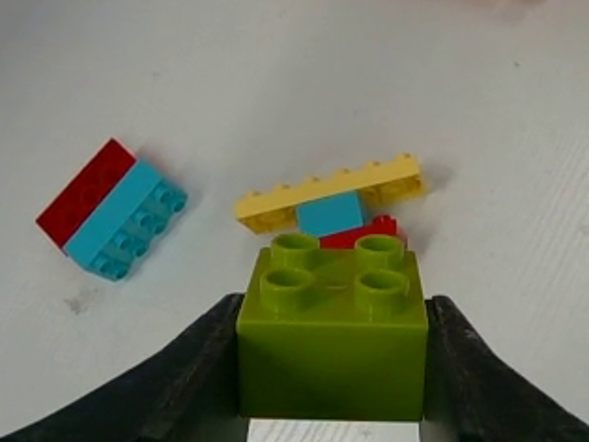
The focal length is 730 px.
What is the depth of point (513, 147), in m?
0.38
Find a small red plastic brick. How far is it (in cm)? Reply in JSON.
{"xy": [62, 218], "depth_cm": 39.8}
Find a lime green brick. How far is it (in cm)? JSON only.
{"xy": [333, 321], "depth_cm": 12.0}
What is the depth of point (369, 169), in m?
0.36
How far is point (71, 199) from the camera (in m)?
0.40
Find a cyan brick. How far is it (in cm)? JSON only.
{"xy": [133, 214], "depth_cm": 38.1}
